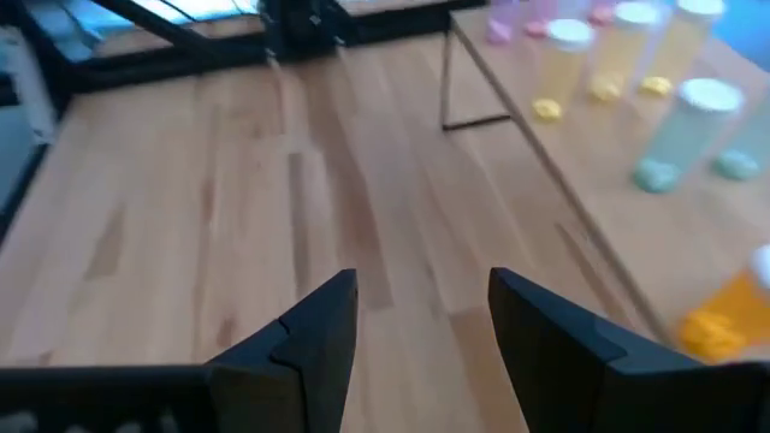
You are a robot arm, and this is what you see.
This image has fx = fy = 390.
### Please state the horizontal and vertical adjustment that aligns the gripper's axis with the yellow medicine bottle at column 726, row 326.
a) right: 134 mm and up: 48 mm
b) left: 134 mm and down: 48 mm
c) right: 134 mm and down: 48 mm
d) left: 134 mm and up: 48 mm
c)

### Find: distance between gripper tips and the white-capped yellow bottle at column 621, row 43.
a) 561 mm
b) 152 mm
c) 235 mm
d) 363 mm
c)

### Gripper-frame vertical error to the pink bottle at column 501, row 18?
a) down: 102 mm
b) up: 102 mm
b)

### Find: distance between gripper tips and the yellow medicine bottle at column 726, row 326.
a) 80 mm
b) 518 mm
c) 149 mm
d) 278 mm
c)

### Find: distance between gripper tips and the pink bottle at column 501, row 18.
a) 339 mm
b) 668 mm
a)

